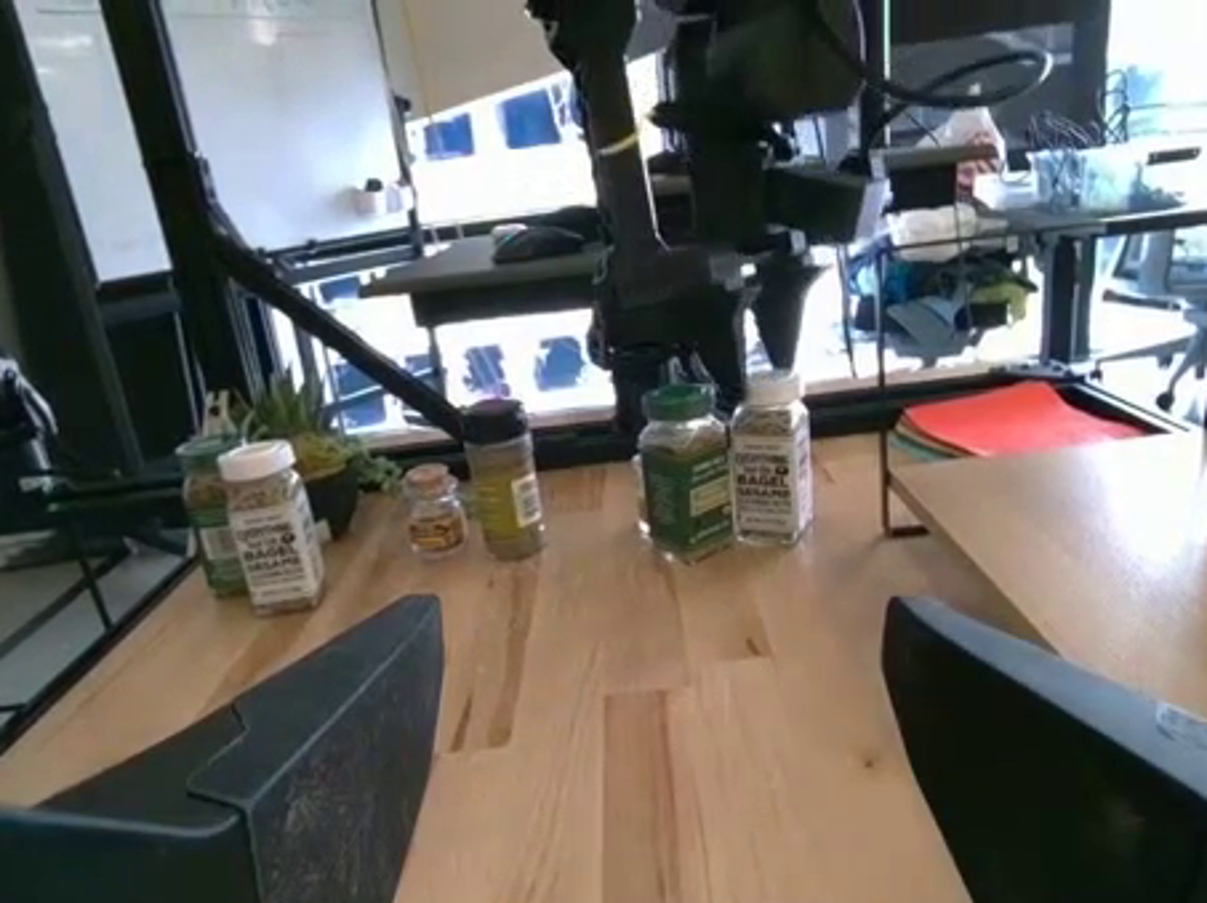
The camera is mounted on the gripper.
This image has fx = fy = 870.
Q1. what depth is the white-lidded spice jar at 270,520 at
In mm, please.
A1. About 549 mm.

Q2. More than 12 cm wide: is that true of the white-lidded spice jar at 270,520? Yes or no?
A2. No.

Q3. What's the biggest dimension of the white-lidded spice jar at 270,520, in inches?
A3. About 4.3 in.

